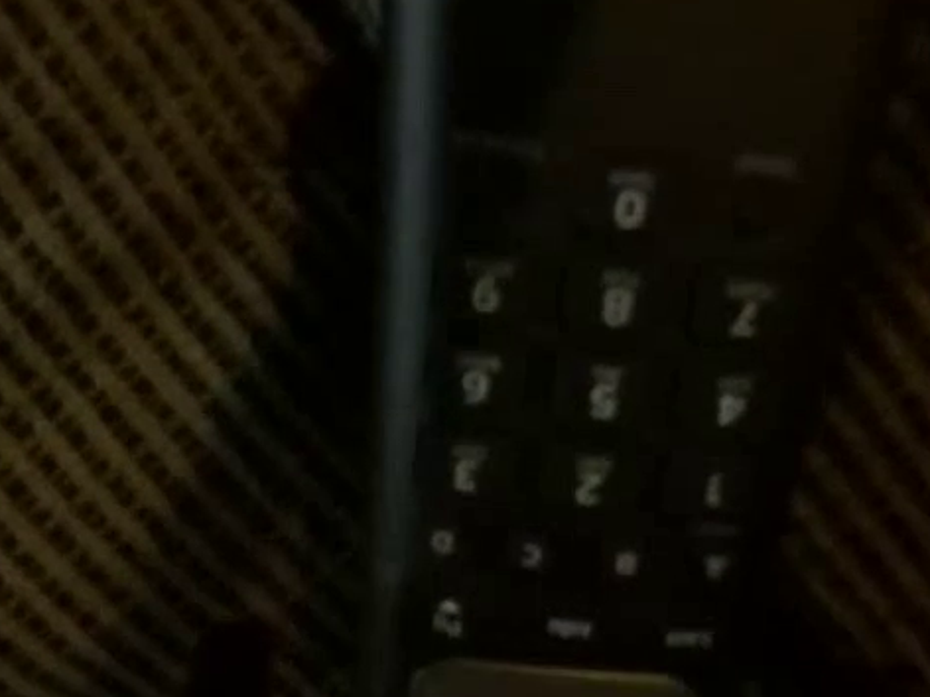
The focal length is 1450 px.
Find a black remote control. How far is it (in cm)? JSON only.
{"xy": [625, 81], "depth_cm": 14.2}
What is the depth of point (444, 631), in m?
0.164
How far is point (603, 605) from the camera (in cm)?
16.2
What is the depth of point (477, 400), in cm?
15.4
